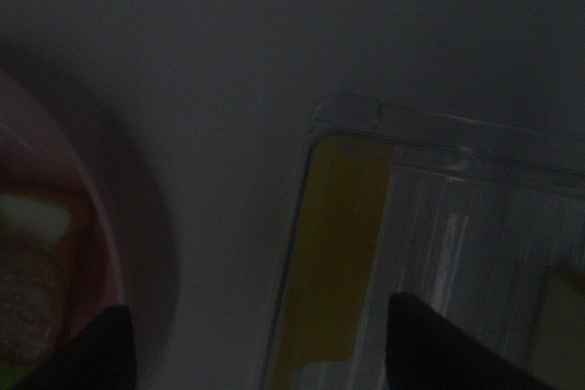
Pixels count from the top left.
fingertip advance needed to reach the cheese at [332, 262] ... 8 centimeters
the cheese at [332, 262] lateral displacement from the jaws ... 3 centimeters to the right
